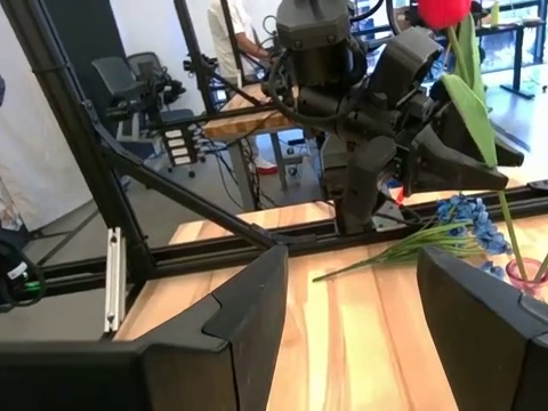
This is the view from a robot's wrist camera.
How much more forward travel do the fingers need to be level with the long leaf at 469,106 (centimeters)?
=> That'd be 18.6 cm.
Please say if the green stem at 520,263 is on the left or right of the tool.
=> right
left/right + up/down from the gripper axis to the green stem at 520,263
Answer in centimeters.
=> It's 17.2 cm right and 12.2 cm down.
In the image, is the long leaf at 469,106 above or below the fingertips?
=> In the image, the long leaf at 469,106 is above the fingertips.
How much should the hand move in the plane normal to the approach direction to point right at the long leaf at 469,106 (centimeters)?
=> About 9.5 cm right and 2.5 cm up.
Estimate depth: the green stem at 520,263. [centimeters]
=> It's roughly 35.0 cm from the lens.
